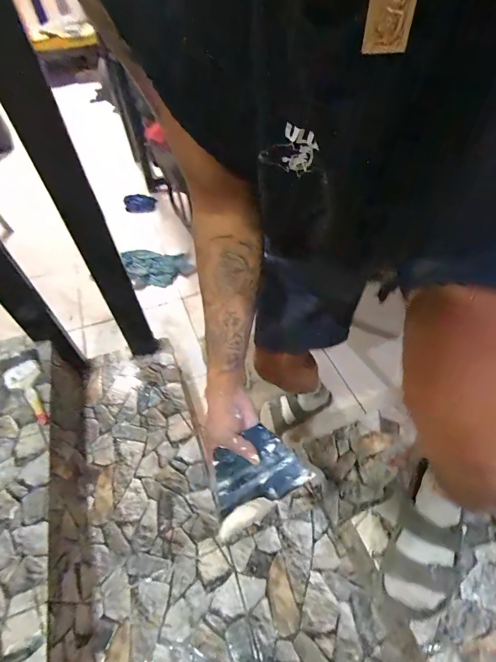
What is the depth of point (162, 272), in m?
1.453
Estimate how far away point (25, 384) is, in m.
0.726
